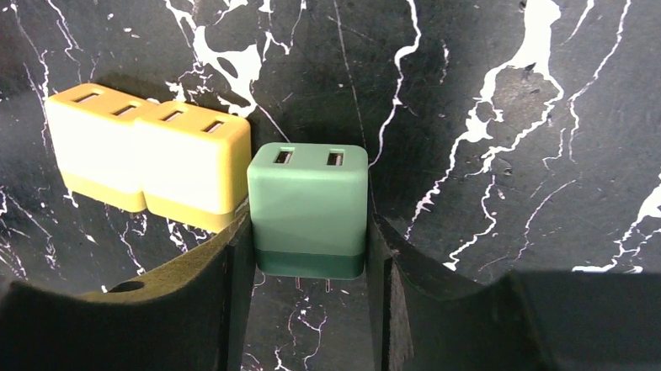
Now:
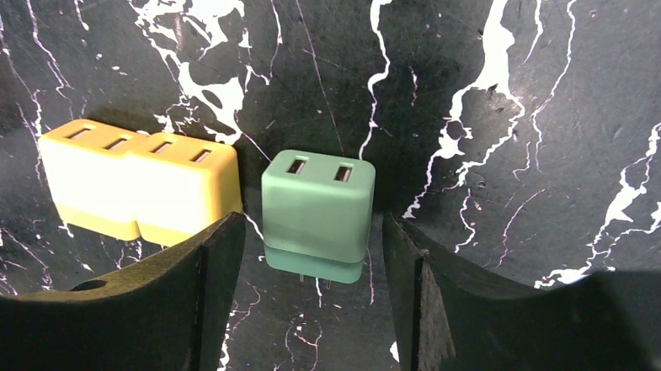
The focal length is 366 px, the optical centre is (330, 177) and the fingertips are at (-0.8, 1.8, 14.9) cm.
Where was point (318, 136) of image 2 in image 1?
[338, 112]
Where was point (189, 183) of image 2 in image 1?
[201, 155]
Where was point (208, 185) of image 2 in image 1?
[220, 157]
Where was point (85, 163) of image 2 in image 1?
[93, 128]
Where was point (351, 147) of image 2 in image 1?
[372, 126]
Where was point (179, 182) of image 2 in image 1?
[190, 153]
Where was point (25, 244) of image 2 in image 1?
[29, 212]
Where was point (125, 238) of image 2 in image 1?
[131, 210]
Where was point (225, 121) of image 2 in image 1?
[239, 92]
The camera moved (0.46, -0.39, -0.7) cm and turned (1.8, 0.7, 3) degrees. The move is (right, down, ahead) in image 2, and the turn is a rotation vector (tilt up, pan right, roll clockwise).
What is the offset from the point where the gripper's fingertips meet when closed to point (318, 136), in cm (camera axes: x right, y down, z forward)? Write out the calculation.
Same point in image 1: (338, 112)
Lens distortion: small
With the camera's turn undone = (338, 112) rotated by (-1.8, -0.7, -3) degrees = (330, 124)
Shift in x = 330 − 318 = 12 px
Pixels from centre = 330 − 330 = 0 px
Depth = (focal length × move right − pixels from centre × move ahead) / shift = (366 × 0.46 − 0 × (-0.7)) / 12 = (168.36 − 0) / 12 = 168.36 / 12 = 14.0 cm
Right of the camera = (x − centre x) × depth / focal length = (318 − 330) × 14.0 / 366 = -0.5 cm
Down from the camera = (y − centre y) × depth / focal length = (136 − 177) × 14.0 / 366 = -1.6 cm
From the fingertips = (right, down, depth) − fingertips = (-0.5, -1.6, 14.0) − (-0.8, 1.8, 14.9) = (0.3, -3.4, -0.9) cm
Is that point where the fingertips would close? no
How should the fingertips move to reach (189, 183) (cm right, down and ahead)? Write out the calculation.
Same point in image 1: (201, 155)
Lens distortion: small
With the camera's turn undone = (201, 155) rotated by (-1.8, -0.7, -3) degrees = (195, 173)
Shift in y = 173 − 183 = -10 px
Pixels from centre = 173 − 177 = -4 px
Depth = (focal length × move down − pixels from centre × move ahead) / shift = (366 × (-0.39) − (-4) × (-0.7)) / (-10) = (-142.74 − 2.8) / (-10) = -145.54 / (-10) = 14.6 cm
Right of the camera = (x − centre x) × depth / focal length = (189 − 330) × 14.6 / 366 = -5.6 cm
Down from the camera = (y − centre y) × depth / focal length = (183 − 177) × 14.6 / 366 = 0.2 cm
From the fingertips = (right, down, depth) − fingertips = (-5.6, 0.2, 14.6) − (-0.8, 1.8, 14.9) = (-4.8, -1.6, -0.3) cm
Is that point where the fingertips would close? maybe
